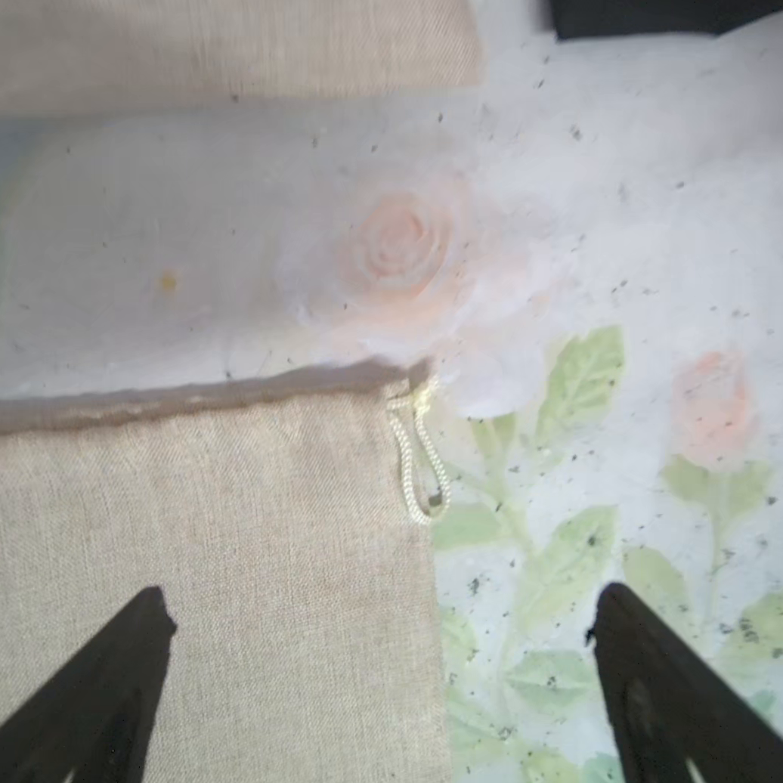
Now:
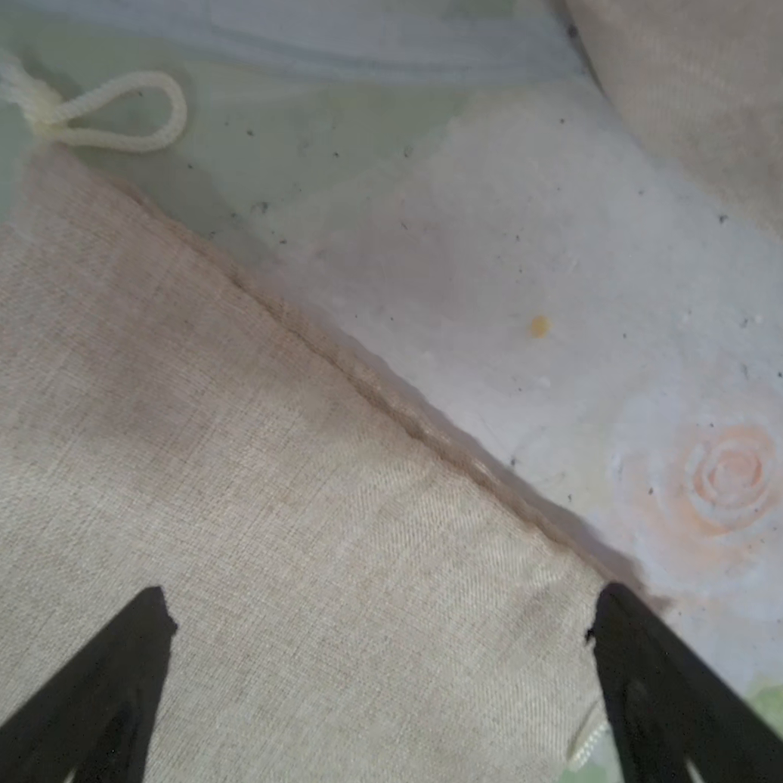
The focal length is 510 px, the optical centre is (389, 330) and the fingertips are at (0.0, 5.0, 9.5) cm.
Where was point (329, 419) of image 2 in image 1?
[57, 462]
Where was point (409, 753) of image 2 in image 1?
[305, 604]
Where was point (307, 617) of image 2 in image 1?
[171, 580]
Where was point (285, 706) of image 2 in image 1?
[203, 642]
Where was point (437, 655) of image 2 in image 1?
[281, 531]
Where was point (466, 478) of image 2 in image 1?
[176, 417]
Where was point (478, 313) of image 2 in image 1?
[120, 310]
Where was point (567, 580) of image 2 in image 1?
[306, 415]
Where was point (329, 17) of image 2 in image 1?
out of view
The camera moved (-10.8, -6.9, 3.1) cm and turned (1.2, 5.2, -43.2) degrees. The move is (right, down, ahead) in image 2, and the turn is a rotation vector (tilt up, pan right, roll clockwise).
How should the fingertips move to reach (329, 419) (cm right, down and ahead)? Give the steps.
Match in image 1: (57, 462)
Lens distortion: small
Corrected for the turn = (57, 462) rotated by (-1.2, -5.2, 43.2) degrees = (-14, 182)
Shift in x = -14 - 329 = -343 px
Pixels from centre = -14 - 389 = -403 px
Depth = (focal length * move right - pixels from centre * move ahead) / shift = (510 * (-10.8) - (-403) * 3.1) / (-343) = (-5508 - (-1249.3)) / (-343) = -4258.7 / (-343) = 12.4 cm
Right of the camera ~ -1.5 cm
Down from the camera ~ 2.0 cm
From the fingertips = (right, down, depth) - fingertips = (-1.5, 2.0, 12.4) - (0.0, 5.0, 9.5) = (-1.5, -3.0, 2.9) cm
Between the fingers? no
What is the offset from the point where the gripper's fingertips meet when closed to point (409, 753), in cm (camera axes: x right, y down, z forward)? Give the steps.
Match in image 1: (305, 604)
Lens distortion: small
Corrected for the turn = (305, 604) rotated by (-1.2, -5.2, 43.2) degrees = (82, 472)
Shift in x = 82 - 409 = -327 px
Pixels from centre = 82 - 389 = -307 px
Depth = (focal length * move right - pixels from centre * move ahead) / shift = (510 * (-10.8) - (-307) * 3.1) / (-327) = (-5508 - (-951.7)) / (-327) = -4556.3 / (-327) = 13.9 cm
Right of the camera ~ 0.5 cm
Down from the camera ~ 10.8 cm
From the fingertips = (right, down, depth) - fingertips = (0.5, 10.8, 13.9) - (0.0, 5.0, 9.5) = (0.5, 5.8, 4.4) cm
Between the fingers? no
